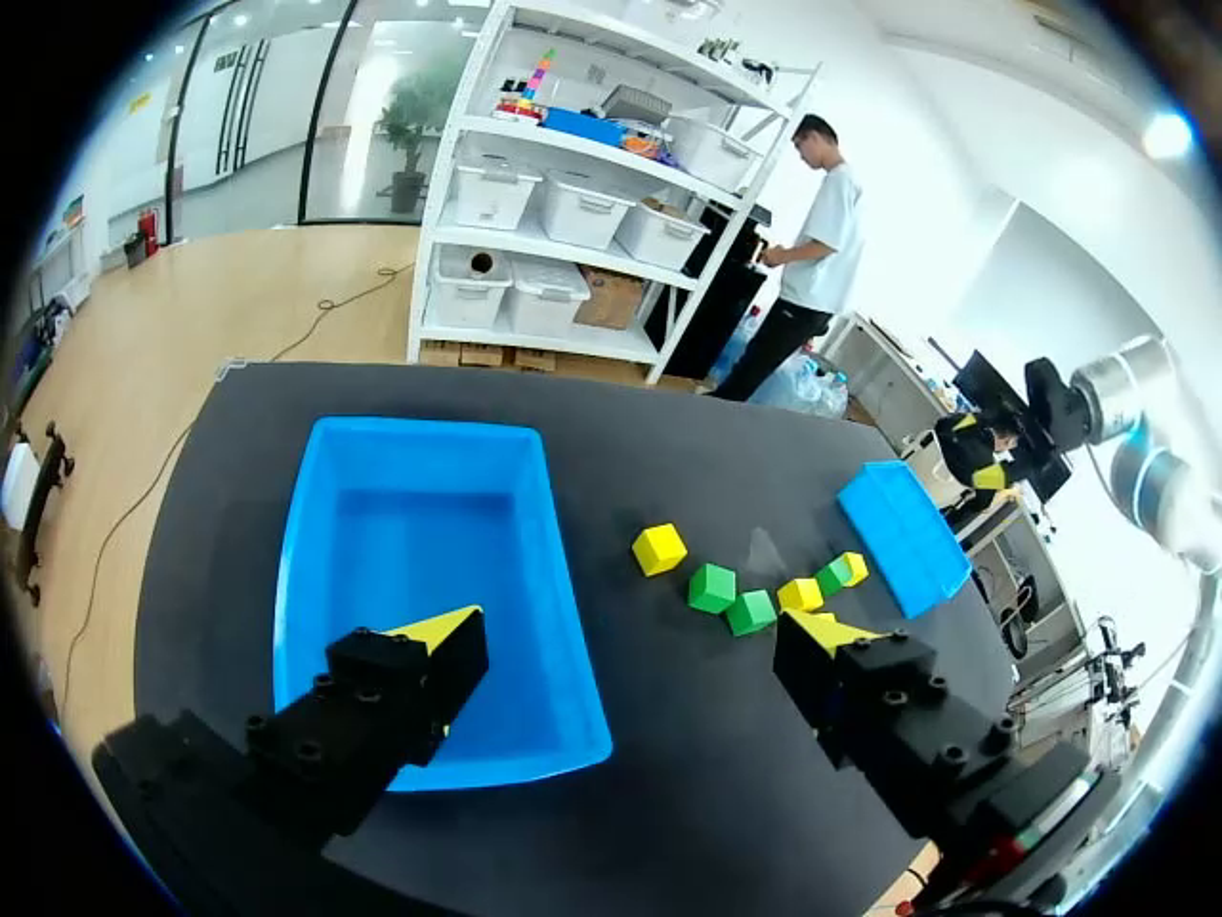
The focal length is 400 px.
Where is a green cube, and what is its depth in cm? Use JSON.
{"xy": [711, 591], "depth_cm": 31.1}
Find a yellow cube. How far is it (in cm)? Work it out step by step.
Location: (659, 549)
Edges: (649, 529), (669, 570)
Size in pixels = sqrt((669 - 649)**2 + (570 - 529)**2) = 46 px
Physical size ~ 3.8 cm
Depth = focal length * physical size / size in pixels = 400 * 3.8 / 46 = 33.0 cm
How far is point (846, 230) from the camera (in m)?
1.073
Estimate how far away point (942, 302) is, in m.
2.500
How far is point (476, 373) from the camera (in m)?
0.408
